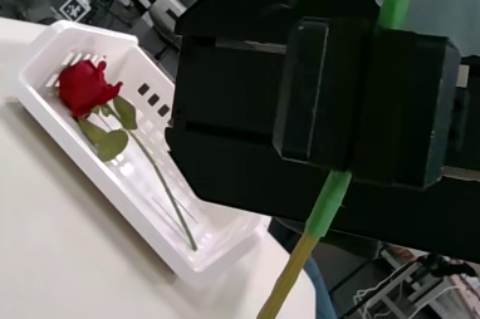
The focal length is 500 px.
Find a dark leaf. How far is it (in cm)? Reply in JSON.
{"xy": [126, 112], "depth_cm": 70.7}
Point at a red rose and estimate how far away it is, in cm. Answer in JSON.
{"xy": [82, 87], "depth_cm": 67.4}
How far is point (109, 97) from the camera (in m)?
0.69
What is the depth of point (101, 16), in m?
2.14
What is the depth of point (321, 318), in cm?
147.1
